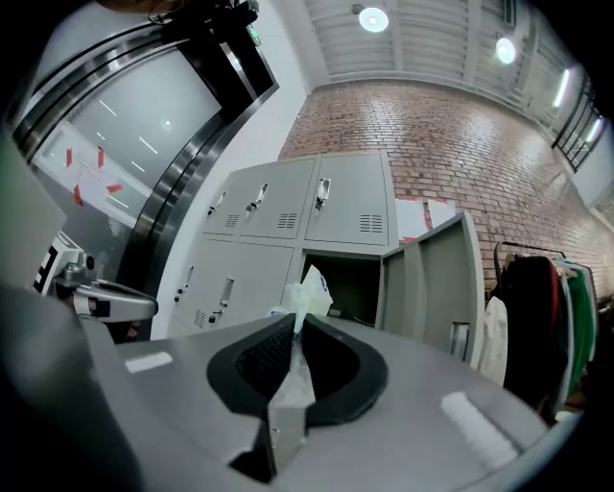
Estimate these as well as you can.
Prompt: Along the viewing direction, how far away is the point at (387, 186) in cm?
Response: approx. 46.0 cm

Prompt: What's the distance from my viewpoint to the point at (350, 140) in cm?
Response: approx. 118.2 cm

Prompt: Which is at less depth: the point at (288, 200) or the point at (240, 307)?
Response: the point at (240, 307)

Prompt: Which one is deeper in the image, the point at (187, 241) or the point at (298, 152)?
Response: the point at (298, 152)

